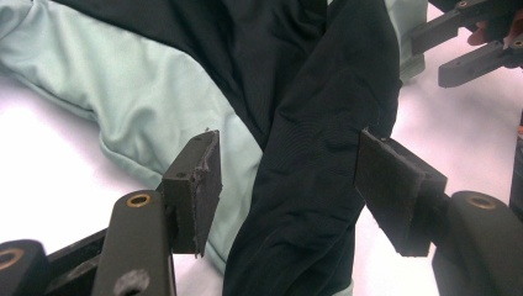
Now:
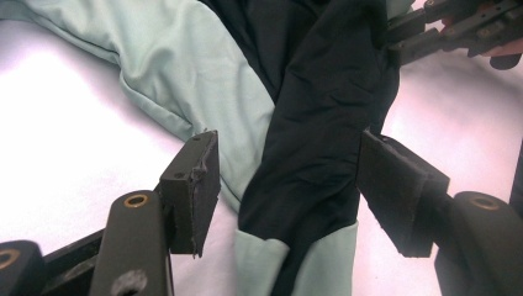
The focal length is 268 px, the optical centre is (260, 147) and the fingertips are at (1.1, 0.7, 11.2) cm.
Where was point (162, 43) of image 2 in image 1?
[143, 101]
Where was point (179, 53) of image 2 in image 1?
[161, 111]
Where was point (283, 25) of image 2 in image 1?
[270, 66]
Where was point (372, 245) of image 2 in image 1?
out of view
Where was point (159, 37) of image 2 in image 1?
[141, 94]
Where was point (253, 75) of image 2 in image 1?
[240, 125]
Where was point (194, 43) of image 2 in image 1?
[177, 98]
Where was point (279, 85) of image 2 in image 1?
[267, 131]
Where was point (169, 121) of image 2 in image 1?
[152, 181]
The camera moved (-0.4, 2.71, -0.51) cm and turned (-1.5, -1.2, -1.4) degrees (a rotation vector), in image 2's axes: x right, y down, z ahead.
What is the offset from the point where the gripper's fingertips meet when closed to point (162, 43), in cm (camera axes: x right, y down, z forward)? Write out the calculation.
In image 1: (143, 101)
Lens distortion: small
With the camera's turn undone = (143, 101) rotated by (1.5, 1.2, 1.4) degrees = (150, 91)
Parallax in y = 91 - 43 = 48 px
Pixels from centre = 91 - 147 = -56 px
Depth = (focal length * move down - pixels from centre * move ahead) / parallax = (268 * 2.71 - (-56) * (-0.51)) / 48 = (726.28 - 28.56) / 48 = 697.72 / 48 = 14.5 cm
Right of the camera = (x - centre x) * depth / focal length = (162 - 260) * 14.5 / 268 = -5.3 cm
Down from the camera = (y - centre y) * depth / focal length = (43 - 147) * 14.5 / 268 = -5.6 cm
Offset = (right, down, depth) - fingertips = (-5.3, -5.6, 14.5) - (1.1, 0.7, 11.2) = (-6.4, -6.3, 3.3) cm
Between the fingers? no
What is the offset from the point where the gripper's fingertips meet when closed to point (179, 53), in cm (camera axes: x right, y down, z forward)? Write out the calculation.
In image 1: (161, 111)
Lens distortion: small
With the camera's turn undone = (161, 111) rotated by (1.5, 1.2, 1.4) degrees = (168, 102)
Parallax in y = 102 - 53 = 49 px
Pixels from centre = 102 - 147 = -45 px
Depth = (focal length * move down - pixels from centre * move ahead) / parallax = (268 * 2.71 - (-45) * (-0.51)) / 49 = (726.28 - 22.95) / 49 = 703.33 / 49 = 14.4 cm
Right of the camera = (x - centre x) * depth / focal length = (179 - 260) * 14.4 / 268 = -4.4 cm
Down from the camera = (y - centre y) * depth / focal length = (53 - 147) * 14.4 / 268 = -5.1 cm
Offset = (right, down, depth) - fingertips = (-4.4, -5.1, 14.4) - (1.1, 0.7, 11.2) = (-5.5, -5.8, 3.2) cm
Between the fingers? no
